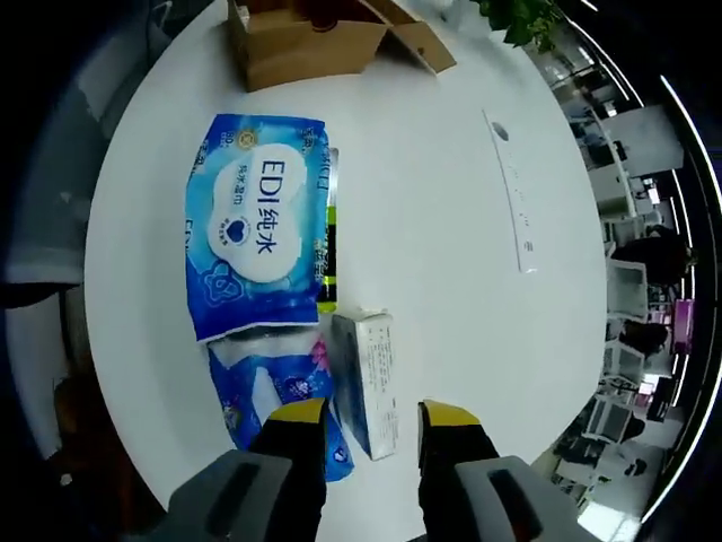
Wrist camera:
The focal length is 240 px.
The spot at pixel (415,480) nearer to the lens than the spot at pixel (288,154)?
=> no
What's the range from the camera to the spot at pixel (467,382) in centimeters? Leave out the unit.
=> 26.4
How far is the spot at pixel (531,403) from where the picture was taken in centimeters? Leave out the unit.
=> 32.8
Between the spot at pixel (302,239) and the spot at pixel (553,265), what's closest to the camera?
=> spot at pixel (302,239)
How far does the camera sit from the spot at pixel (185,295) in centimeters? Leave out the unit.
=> 16.0
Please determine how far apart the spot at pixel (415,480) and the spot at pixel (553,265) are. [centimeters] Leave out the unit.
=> 41.9
